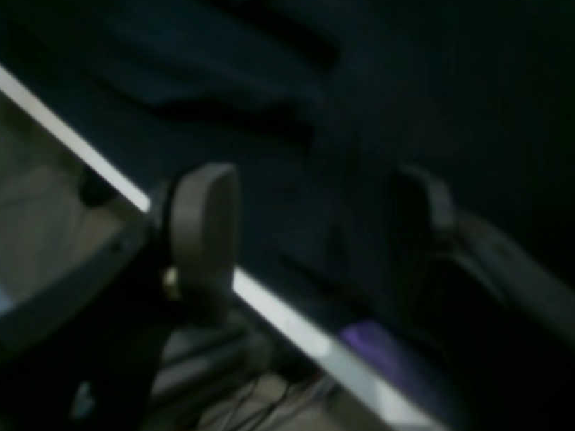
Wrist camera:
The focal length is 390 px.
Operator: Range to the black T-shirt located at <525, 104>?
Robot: approximately 0.150 metres
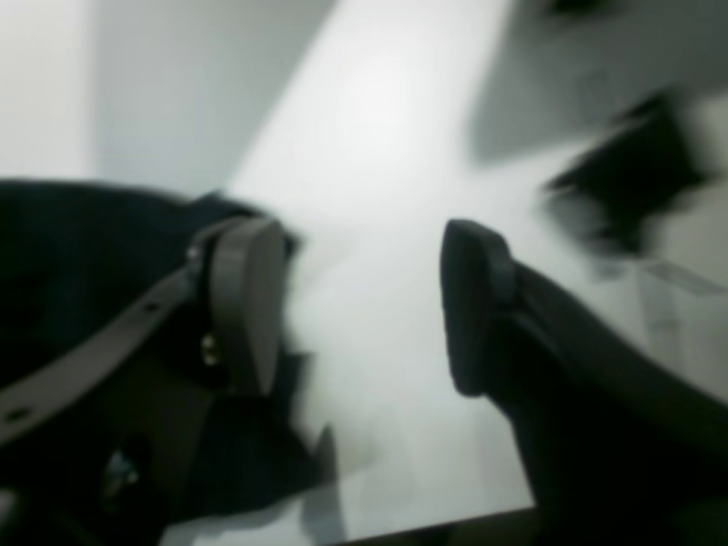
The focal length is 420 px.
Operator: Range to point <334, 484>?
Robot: approximately 0.226 metres
